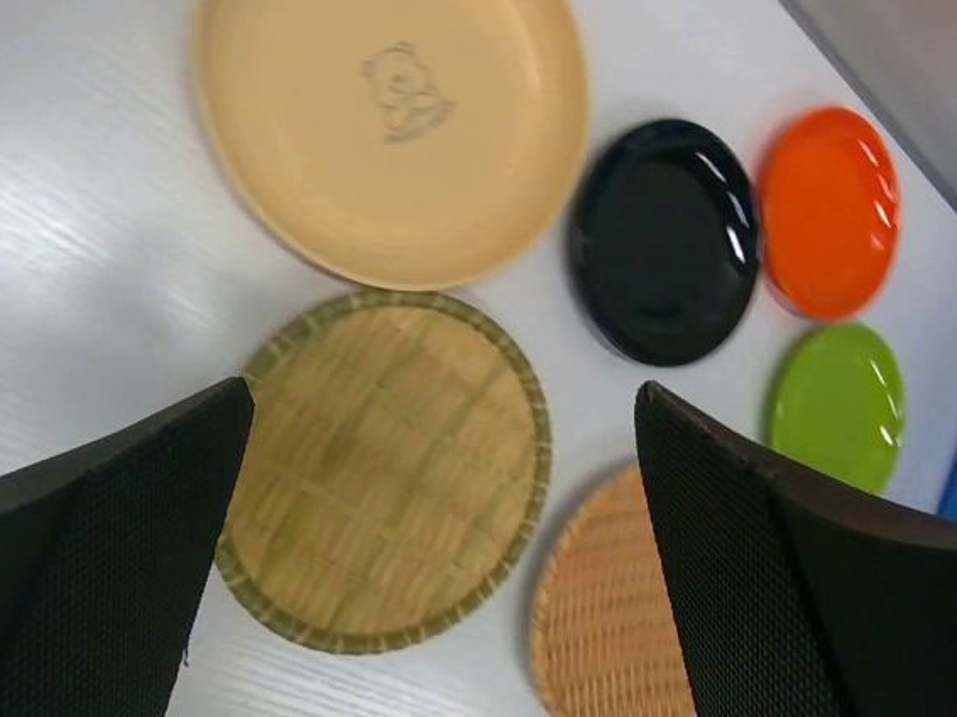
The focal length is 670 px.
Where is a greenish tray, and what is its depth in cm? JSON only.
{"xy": [381, 489], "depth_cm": 33.3}
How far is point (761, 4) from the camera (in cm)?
44.8
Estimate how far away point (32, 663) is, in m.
0.076
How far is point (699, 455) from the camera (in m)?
0.106
